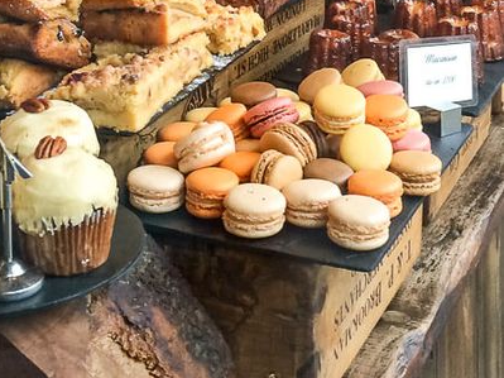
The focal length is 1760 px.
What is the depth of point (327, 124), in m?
1.51
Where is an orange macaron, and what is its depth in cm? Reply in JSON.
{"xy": [379, 189], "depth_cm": 140.1}
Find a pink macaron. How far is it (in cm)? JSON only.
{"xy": [270, 115], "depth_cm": 148.8}
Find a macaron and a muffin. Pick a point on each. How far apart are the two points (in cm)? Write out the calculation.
Macaron: at (254, 211), depth ≈ 133.0 cm
Muffin: at (66, 209), depth ≈ 119.4 cm
Offset across the image ≈ 13.3 cm
Depth offset = 133.0 - 119.4 = 13.6 cm
Total distance = √(offset across the image² + depth offset²) = √(13.3² + 13.6²) = 19.0 cm
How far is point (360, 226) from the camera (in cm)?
133.2
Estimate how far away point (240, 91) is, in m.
1.54
